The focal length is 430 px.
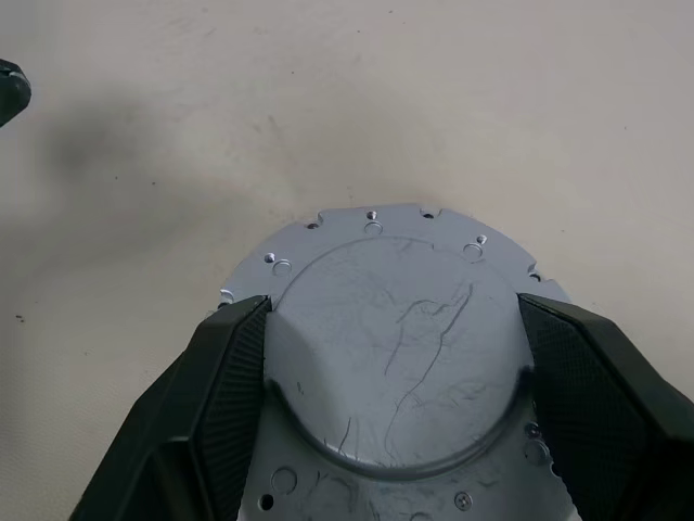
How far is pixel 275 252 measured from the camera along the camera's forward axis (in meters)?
0.11

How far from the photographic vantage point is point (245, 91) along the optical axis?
185 millimetres

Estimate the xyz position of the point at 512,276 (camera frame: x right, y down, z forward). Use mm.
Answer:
(41, 4, 101)

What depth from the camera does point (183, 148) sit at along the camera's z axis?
6.65 inches

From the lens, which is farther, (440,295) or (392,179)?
(392,179)

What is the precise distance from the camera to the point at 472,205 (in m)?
0.15

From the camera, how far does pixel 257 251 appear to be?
0.11 metres

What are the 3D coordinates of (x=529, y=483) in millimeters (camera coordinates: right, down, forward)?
(35, 41, 78)

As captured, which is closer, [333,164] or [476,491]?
[476,491]

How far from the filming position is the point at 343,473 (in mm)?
79

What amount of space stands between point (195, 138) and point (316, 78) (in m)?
0.06

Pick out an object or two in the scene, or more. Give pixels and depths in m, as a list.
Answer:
- round silver-grey metal lid (396, 326): 0.093 m

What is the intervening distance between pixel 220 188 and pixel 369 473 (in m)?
0.12

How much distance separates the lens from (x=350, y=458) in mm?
78

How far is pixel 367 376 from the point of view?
0.09 meters

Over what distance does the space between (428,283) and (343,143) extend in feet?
0.30

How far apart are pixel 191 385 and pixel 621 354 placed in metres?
0.07

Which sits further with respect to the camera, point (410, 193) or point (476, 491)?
point (410, 193)
